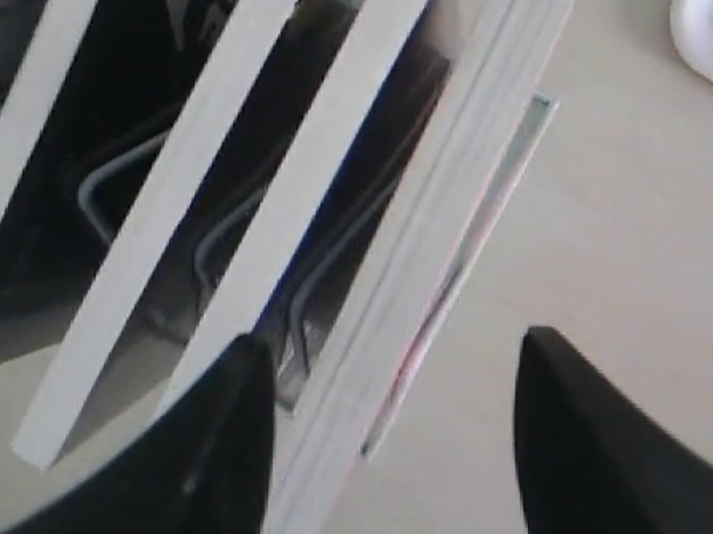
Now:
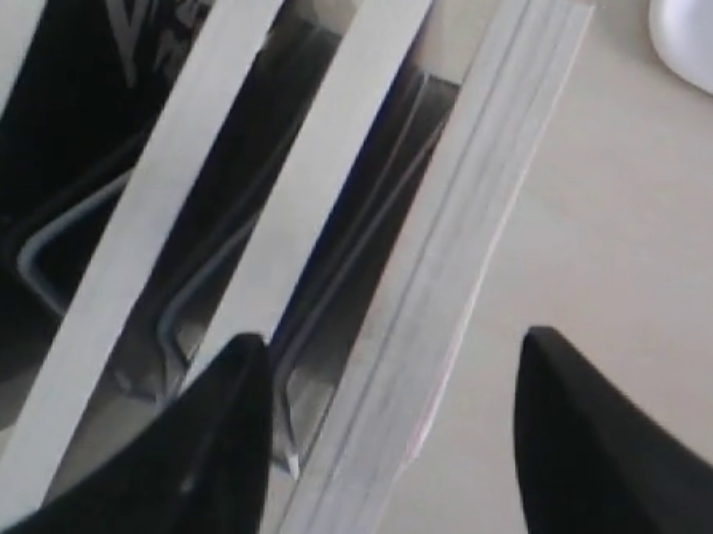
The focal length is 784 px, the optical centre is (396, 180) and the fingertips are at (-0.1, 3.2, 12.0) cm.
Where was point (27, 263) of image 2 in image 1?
[86, 195]
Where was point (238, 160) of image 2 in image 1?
[270, 117]
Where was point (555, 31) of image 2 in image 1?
[542, 14]
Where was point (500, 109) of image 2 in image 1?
[488, 81]
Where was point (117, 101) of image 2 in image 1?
[167, 60]
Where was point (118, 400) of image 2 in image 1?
[147, 340]
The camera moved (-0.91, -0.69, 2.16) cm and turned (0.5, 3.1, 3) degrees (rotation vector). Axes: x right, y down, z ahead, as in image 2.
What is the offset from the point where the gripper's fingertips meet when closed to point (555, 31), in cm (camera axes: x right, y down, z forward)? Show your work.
Match in image 1: (542, 14)
Lens distortion: small
Without the rotation = (542, 14) rotated by (-0.5, -3.1, -3) degrees = (490, 16)
Disparity in x = 490 − 555 = -65 px
Pixels from centre = 490 − 396 = 94 px
Depth = (focal length × move right − pixels from centre × move ahead) / disparity = (784 × (-0.91) − 94 × 2.16) / (-65) = (-713.44 − 203.04) / (-65) = -916.48 / (-65) = 14.1 cm
Right of the camera = (x − centre x) × depth / focal length = (555 − 396) × 14.1 / 784 = 2.9 cm
Down from the camera = (y − centre y) × depth / focal length = (31 − 180) × 14.1 / 784 = -2.7 cm
Offset = (right, down, depth) − fingertips = (2.9, -2.7, 14.1) − (-0.1, 3.2, 12.0) = (3.0, -5.9, 2.1) cm
Would the fingertips close on that exact spot? no
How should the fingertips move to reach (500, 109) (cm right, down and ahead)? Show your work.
Match in image 1: (488, 81)
Lens distortion: small
Without the rotation = (488, 81) rotated by (-0.5, -3.1, -3) degrees = (440, 85)
Disparity in x = 440 − 500 = -60 px
Pixels from centre = 440 − 396 = 44 px
Depth = (focal length × move right − pixels from centre × move ahead) / disparity = (784 × (-0.91) − 44 × 2.16) / (-60) = (-713.44 − 95.04) / (-60) = -808.48 / (-60) = 13.5 cm
Right of the camera = (x − centre x) × depth / focal length = (500 − 396) × 13.5 / 784 = 1.8 cm
Down from the camera = (y − centre y) × depth / focal length = (109 − 180) × 13.5 / 784 = -1.2 cm
Offset = (right, down, depth) − fingertips = (1.8, -1.2, 13.5) − (-0.1, 3.2, 12.0) = (1.9, -4.4, 1.5) cm
Would the fingertips close on that exact spot? no
